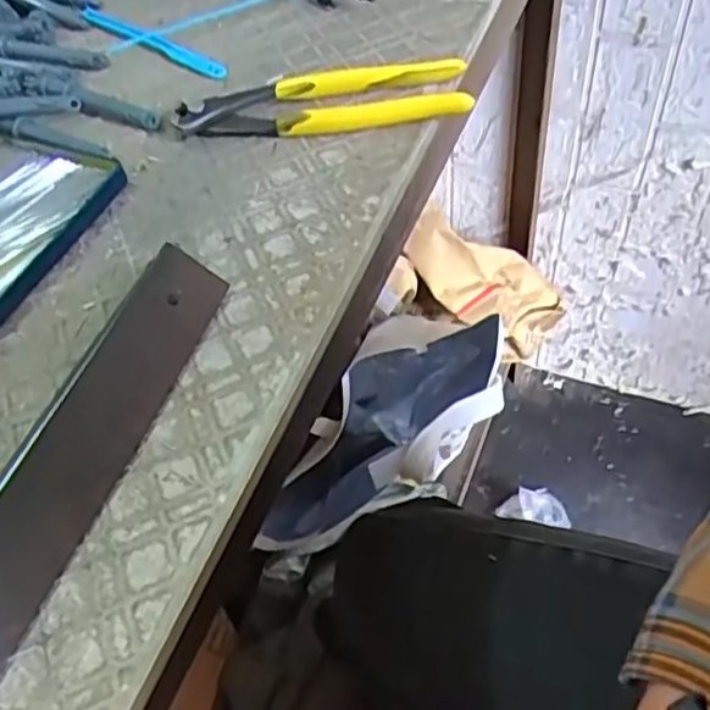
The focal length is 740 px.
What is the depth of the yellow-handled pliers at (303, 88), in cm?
42.1
